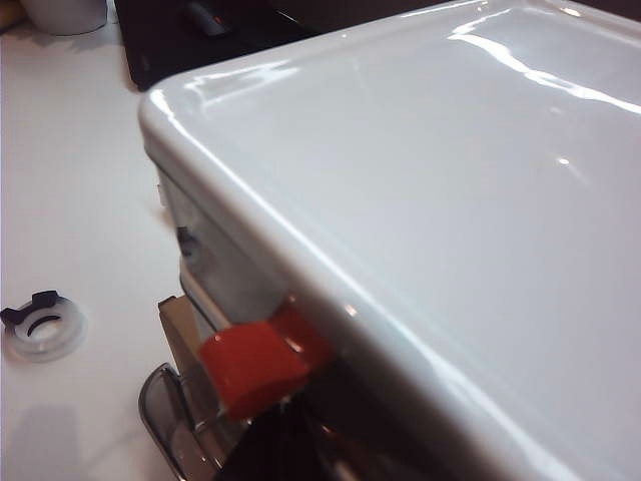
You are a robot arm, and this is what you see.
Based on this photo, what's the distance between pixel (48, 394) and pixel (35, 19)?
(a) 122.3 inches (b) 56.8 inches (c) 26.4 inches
c
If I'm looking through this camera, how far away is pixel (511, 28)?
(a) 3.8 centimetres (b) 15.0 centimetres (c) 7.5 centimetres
b
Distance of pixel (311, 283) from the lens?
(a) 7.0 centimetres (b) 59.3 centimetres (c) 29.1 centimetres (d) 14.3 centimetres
a
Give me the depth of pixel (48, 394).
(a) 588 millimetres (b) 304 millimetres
b
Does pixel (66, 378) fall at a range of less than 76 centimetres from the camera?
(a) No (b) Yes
b
